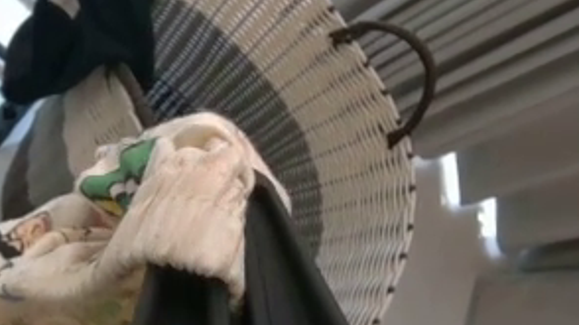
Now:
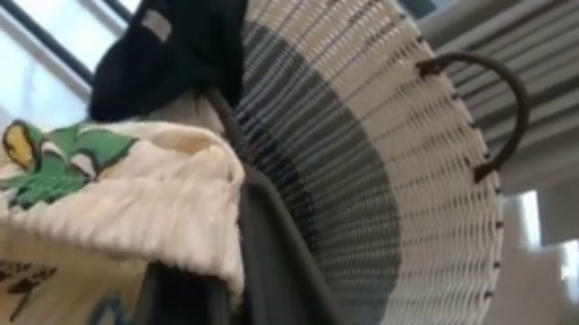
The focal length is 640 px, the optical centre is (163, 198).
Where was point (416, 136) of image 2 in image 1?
[332, 105]
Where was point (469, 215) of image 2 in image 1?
[385, 180]
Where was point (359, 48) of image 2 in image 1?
[274, 19]
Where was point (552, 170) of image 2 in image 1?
[466, 133]
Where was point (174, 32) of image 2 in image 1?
[82, 8]
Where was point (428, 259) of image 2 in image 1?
[348, 224]
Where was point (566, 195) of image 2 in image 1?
[481, 156]
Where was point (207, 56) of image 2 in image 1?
[121, 31]
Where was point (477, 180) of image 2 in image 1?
[391, 146]
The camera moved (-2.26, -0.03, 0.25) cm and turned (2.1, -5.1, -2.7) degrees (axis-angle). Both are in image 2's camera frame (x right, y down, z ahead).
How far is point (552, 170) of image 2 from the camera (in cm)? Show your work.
Same point in image 1: (466, 133)
Lens distortion: small
Corrected for the turn = (466, 133) rotated by (-2.1, 5.1, 2.7) degrees = (540, 170)
Parallax in x = 540 - 552 = -12 px
Pixels from centre = 540 - 163 = 377 px
Depth = (focal length * move right - pixels from centre * move ahead) / parallax = (640 * (-2.26) - 377 * 0.25) / (-12) = (-1446.4 - 94.25) / (-12) = -1540.65 / (-12) = 128.4 cm
